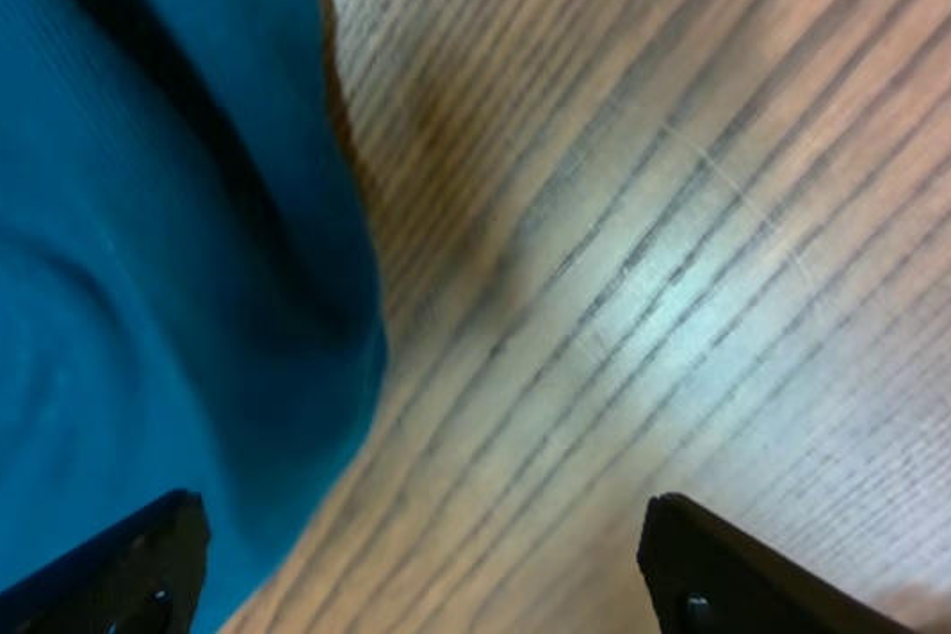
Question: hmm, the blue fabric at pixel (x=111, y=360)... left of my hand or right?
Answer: left

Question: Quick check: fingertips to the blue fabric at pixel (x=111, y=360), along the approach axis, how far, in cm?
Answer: 4.3

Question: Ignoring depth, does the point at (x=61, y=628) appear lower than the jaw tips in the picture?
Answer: yes

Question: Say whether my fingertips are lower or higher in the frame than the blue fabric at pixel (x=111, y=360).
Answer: lower

